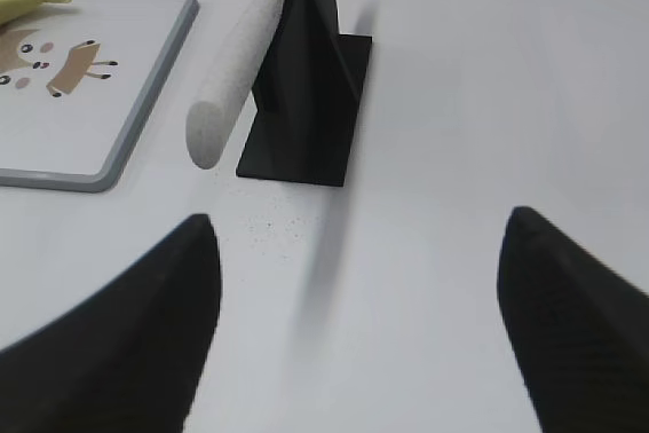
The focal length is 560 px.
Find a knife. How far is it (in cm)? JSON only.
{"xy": [235, 70], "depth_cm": 26.2}
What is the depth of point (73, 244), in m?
0.373
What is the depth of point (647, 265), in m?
0.350
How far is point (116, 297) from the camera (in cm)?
8.5
